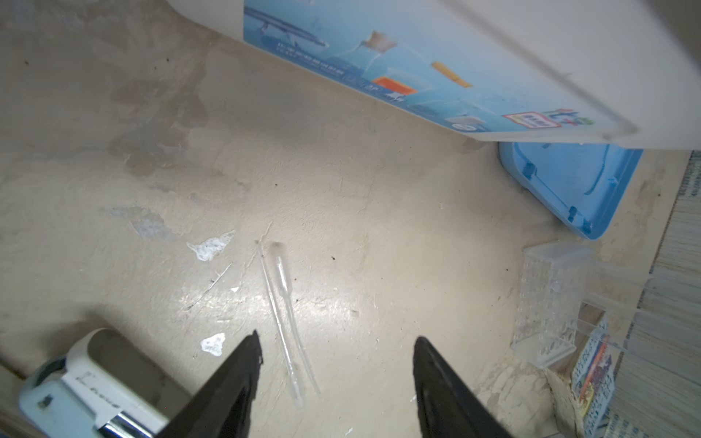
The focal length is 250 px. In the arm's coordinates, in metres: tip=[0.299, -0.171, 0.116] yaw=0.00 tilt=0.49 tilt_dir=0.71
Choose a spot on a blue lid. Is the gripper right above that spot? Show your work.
Blue lid: pixel (578, 177)
Where the gripper would land: (281, 260)
Error right in the picture ~ 0.371 m
Error up in the picture ~ 0.056 m
Picture right, in the arm's axes = (cos(yaw), sin(yaw)) = (cos(0.00), sin(0.00)) = (1.000, 0.000)
Picture up, in the arm's axes = (-sin(yaw), cos(yaw)) = (0.000, 1.000)
Move = error right * picture right + error up * picture up = 0.371 * (1.000, 0.000) + 0.056 * (0.000, 1.000) = (0.371, 0.056) m
New position = tip + move = (0.299, -0.171) + (0.371, 0.056) = (0.670, -0.115) m
Length of the move = sqrt(0.371**2 + 0.056**2) = 0.375 m
Lined up (within 0.02 m)? 0.375 >= 0.02, so no
